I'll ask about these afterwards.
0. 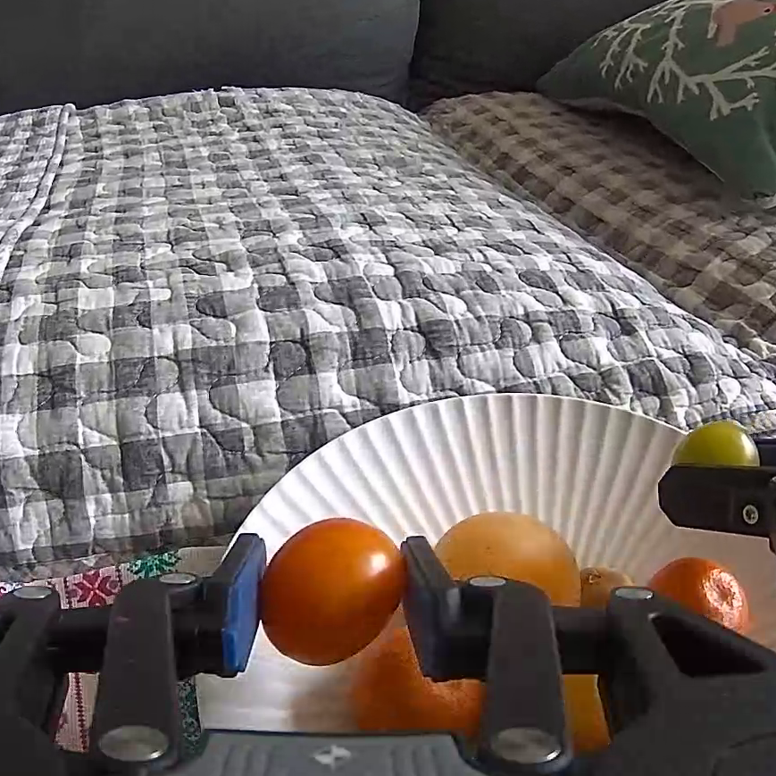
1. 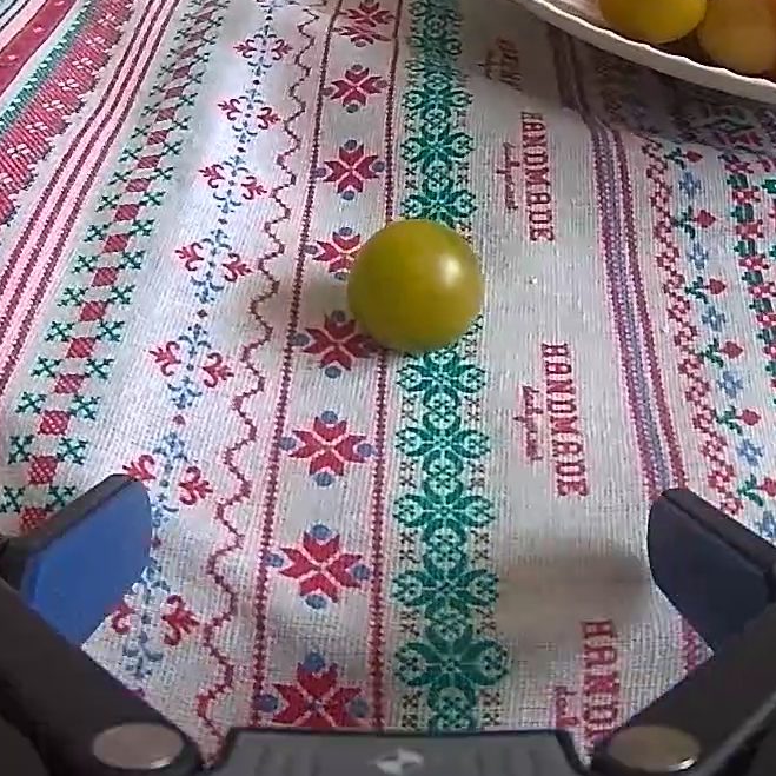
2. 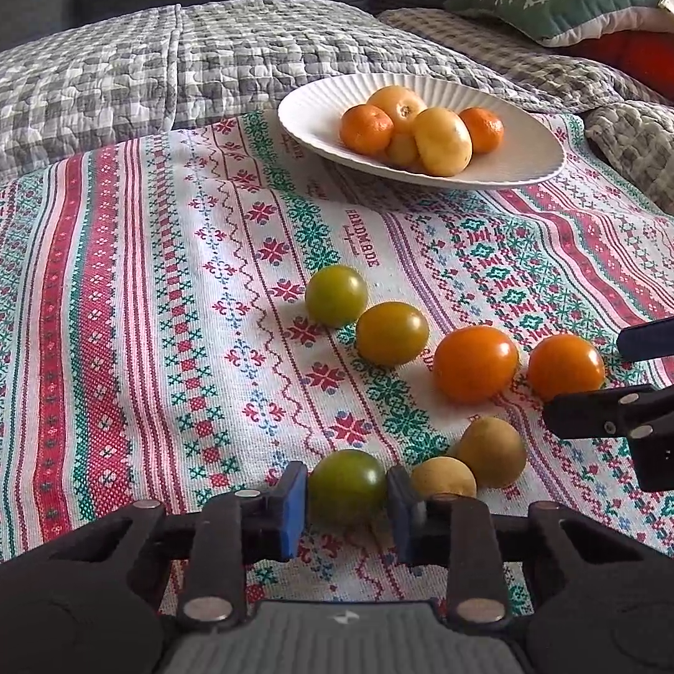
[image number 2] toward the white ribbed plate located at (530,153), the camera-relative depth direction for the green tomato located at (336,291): farther
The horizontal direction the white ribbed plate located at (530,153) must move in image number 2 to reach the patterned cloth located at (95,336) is left.
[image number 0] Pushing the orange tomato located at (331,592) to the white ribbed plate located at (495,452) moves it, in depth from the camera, farther
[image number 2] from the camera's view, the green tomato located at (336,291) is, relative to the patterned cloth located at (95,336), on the right.
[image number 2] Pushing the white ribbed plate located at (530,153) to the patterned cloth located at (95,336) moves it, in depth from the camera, closer
